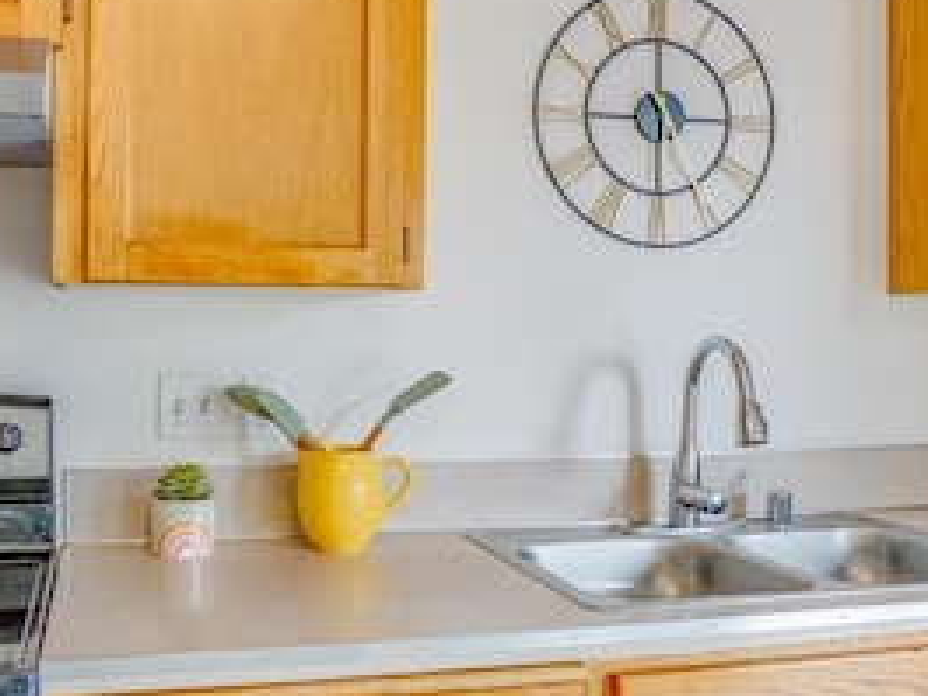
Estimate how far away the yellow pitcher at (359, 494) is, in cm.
196.9
